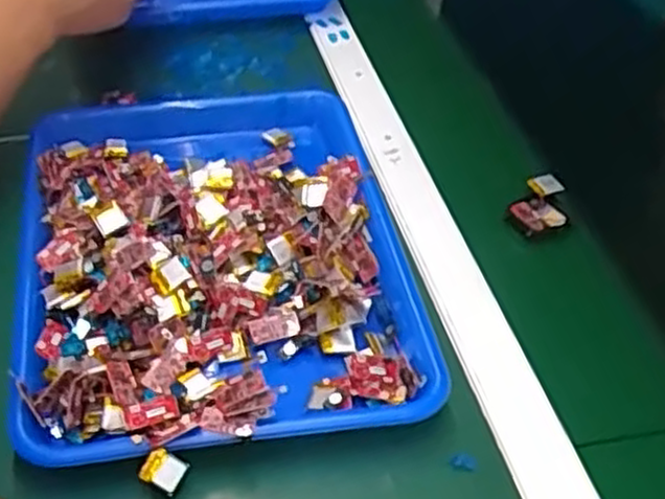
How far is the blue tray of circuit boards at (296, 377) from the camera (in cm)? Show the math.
Edge pixels: (11, 366), (448, 366)
True size: about 29.8 cm
Size in pixels = 448 - 11 = 437 px
Focal length: about 790 px
Depth = focal length * true size / size in pixels = 790 * 29.8 / 437 = 53.9 cm
